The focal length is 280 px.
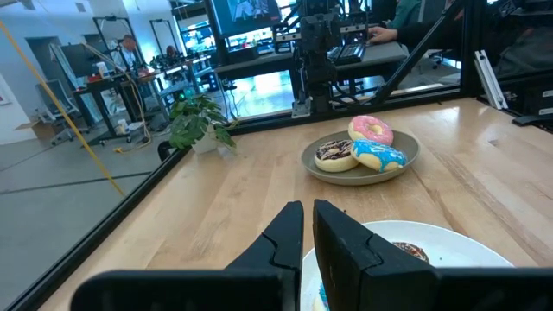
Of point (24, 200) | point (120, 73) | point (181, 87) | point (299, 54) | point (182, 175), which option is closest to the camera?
point (182, 175)

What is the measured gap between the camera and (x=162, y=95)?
375.1 centimetres

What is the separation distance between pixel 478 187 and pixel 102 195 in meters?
3.016

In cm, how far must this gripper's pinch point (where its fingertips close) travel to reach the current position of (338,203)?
30.8

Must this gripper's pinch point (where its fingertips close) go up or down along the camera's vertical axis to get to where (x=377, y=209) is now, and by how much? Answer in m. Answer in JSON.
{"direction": "down", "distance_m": 0.050}

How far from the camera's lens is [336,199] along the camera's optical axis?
41.4cm

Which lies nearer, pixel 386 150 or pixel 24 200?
pixel 386 150

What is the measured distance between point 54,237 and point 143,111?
6.662 feet

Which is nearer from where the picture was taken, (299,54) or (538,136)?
(538,136)

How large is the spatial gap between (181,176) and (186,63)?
3.737m

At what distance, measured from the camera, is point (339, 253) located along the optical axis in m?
0.073

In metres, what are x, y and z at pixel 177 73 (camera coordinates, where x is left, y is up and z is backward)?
(1.434, 1.193, -3.945)

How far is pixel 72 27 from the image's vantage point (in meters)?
3.891

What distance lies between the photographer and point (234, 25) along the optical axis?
1.220 m

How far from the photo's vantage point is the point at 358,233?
0.075m

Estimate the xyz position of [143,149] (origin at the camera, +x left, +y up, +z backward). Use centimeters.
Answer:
(170.0, 10.3, -348.6)

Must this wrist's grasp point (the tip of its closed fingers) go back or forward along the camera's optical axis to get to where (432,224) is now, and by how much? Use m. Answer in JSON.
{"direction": "forward", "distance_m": 0.220}

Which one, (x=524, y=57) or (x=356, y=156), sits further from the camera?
(x=524, y=57)

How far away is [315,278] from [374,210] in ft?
0.453

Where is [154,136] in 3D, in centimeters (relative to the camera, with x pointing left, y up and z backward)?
(168.4, 28.6, -376.9)

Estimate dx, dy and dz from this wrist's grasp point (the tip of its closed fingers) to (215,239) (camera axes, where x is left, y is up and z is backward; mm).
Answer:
(99, -95, -281)

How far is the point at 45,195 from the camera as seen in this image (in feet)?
9.645

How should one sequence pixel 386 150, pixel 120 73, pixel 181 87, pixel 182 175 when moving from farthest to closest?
pixel 181 87
pixel 120 73
pixel 182 175
pixel 386 150

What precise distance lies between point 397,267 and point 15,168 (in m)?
5.522

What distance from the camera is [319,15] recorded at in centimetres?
52.4

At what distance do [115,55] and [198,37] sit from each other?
3.738ft

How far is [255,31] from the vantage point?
1.298 m
